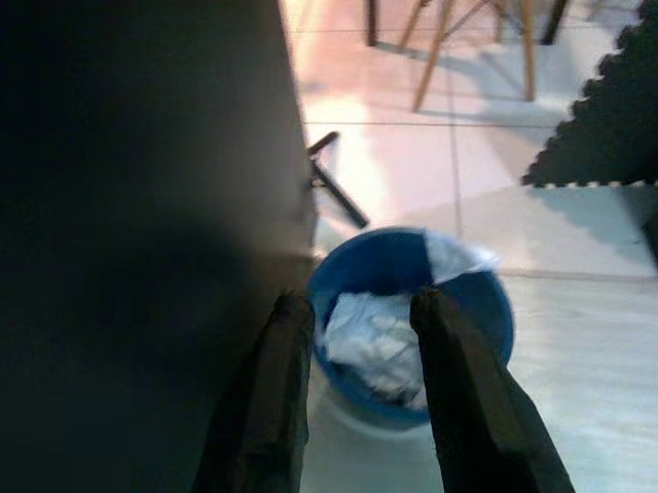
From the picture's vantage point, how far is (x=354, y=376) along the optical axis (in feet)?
2.292

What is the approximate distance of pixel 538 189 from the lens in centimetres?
100.8

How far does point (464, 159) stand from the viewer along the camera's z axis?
1075 mm

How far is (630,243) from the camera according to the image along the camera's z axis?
2.981 ft

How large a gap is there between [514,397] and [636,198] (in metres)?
1.145

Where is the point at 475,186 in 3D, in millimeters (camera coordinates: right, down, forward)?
(344, -147, 1023)

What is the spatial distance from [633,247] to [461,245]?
530 millimetres

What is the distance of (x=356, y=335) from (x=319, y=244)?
307mm

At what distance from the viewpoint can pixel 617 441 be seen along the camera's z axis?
0.693 m

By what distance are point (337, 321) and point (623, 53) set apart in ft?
2.010

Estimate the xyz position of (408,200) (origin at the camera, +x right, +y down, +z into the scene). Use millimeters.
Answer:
(177, -109, 1006)

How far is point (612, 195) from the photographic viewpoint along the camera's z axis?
0.987 m

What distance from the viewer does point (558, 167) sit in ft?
3.036

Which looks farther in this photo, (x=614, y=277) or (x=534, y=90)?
(x=534, y=90)

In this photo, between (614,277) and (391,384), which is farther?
(614,277)

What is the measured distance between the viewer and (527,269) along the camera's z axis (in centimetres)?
88.7

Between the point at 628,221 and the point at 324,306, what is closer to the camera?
the point at 324,306

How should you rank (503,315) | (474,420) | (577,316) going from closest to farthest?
(474,420) → (503,315) → (577,316)

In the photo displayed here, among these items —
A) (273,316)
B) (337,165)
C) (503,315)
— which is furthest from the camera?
(337,165)

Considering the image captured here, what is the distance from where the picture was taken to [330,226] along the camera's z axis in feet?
3.177

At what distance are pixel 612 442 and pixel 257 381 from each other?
84.1 cm

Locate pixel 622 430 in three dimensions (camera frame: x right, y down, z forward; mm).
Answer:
(486, 313, 702)

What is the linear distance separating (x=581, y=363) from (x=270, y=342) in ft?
2.827
